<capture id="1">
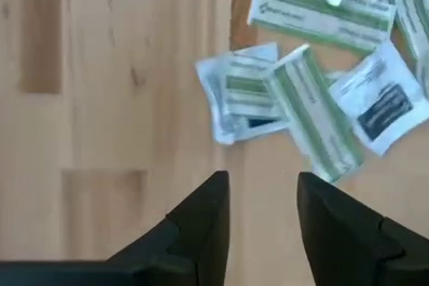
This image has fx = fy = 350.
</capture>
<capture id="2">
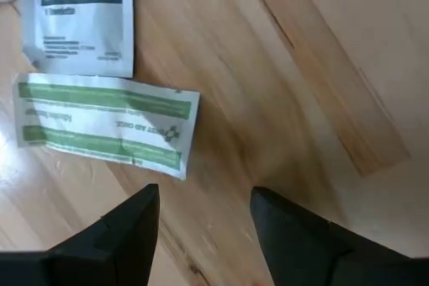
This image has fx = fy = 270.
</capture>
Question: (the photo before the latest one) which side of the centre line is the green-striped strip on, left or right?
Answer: right

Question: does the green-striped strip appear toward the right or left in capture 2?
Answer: left

